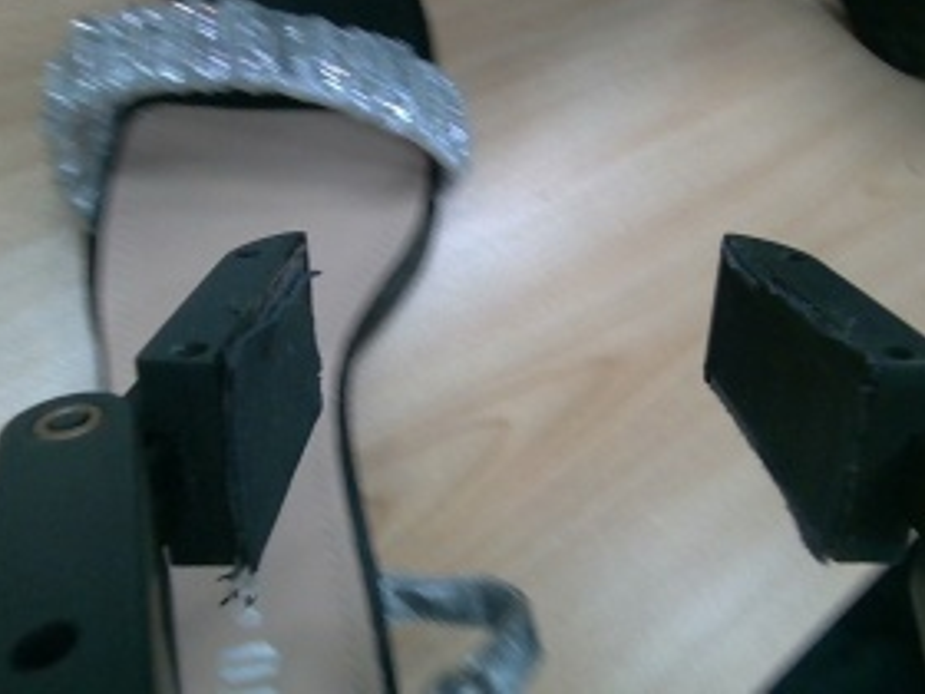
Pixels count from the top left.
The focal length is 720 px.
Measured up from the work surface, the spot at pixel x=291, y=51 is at 43 millimetres.
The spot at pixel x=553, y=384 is 0 millimetres above the work surface.
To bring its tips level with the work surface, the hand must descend 88 millimetres.
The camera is 185 millimetres above the work surface.
